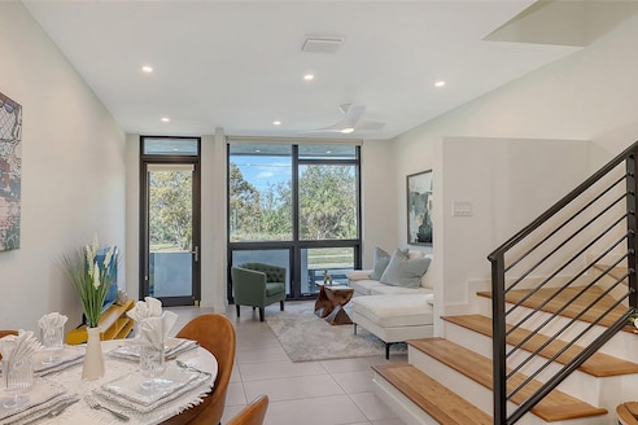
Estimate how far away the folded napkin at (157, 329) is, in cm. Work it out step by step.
Opposite edges: (136, 325), (174, 325)
Real span ≈ 15.9 cm
Span in pixels = 174 - 136 = 38 px
Focal length ≈ 360 px
Distance from the camera = focal length * real span / span in pixels = 360 * 15.9 / 38 = 150.6 cm
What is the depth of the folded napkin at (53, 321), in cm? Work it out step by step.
Opposite edges: (37, 321), (68, 319)
Real span ≈ 13.9 cm
Span in pixels = sqrt((68 - 37)^2 + (321 - 319)^2) = 31 px
Distance from the camera = focal length * real span / span in pixels = 360 * 13.9 / 31 = 161.4 cm
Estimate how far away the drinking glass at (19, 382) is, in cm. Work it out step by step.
Opposite edges: (11, 354), (10, 409)
Real span ≈ 19.9 cm
Span in pixels = sqrt((11 - 10)^2 + (409 - 354)^2) = 55 px
Distance from the camera = focal length * real span / span in pixels = 360 * 19.9 / 55 = 130.3 cm
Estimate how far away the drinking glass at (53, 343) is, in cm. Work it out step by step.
Opposite edges: (50, 327), (50, 365)
Real span ≈ 18.0 cm
Span in pixels = 365 - 327 = 38 px
Distance from the camera = focal length * real span / span in pixels = 360 * 18.0 / 38 = 170.5 cm
